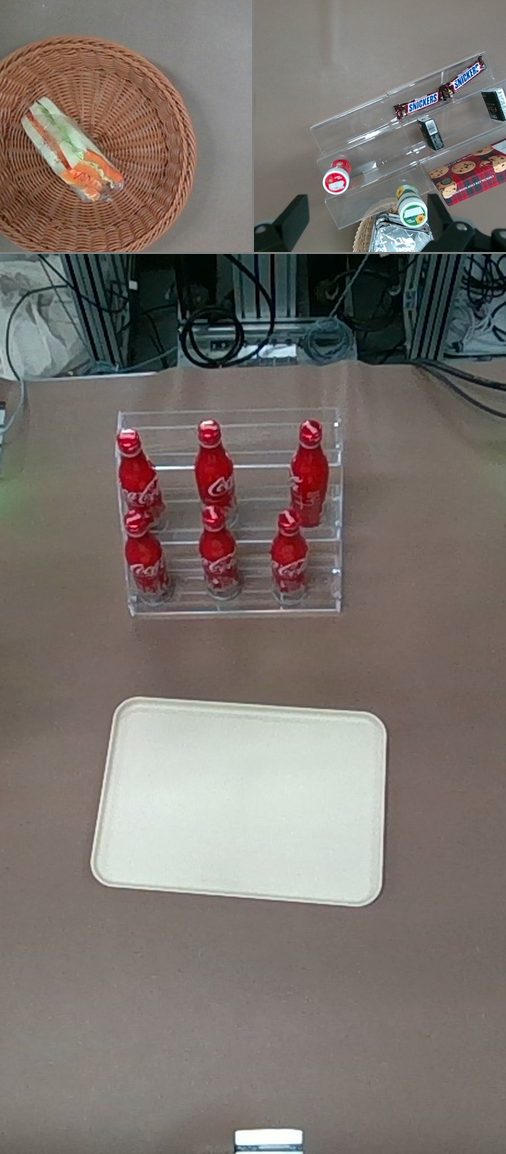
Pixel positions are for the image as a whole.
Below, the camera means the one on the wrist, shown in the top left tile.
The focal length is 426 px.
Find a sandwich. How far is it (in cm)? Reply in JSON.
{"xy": [70, 149], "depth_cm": 49.0}
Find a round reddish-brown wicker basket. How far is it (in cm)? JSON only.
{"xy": [154, 108], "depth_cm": 56.7}
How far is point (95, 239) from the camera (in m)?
0.570
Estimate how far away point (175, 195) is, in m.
0.544
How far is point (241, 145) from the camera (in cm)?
59.4
